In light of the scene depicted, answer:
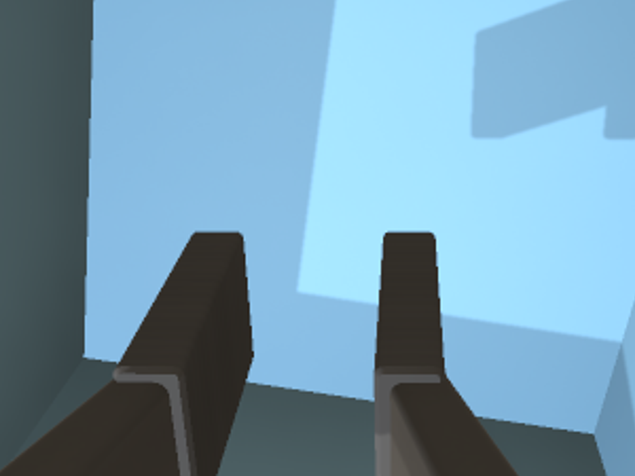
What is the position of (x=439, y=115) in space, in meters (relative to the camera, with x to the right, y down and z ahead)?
(0.023, -0.023, 0.148)

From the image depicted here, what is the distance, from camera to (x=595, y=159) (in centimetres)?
14.8

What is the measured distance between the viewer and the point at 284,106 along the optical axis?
151mm

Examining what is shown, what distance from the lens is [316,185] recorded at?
157 mm

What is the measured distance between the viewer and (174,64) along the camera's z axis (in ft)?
0.493

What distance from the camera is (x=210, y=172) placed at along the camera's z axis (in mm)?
159

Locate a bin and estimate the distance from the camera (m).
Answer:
(348, 75), 0.147 m

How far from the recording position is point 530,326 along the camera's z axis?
0.541ft

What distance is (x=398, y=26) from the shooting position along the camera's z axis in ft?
0.465

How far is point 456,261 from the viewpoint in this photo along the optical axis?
0.527 feet
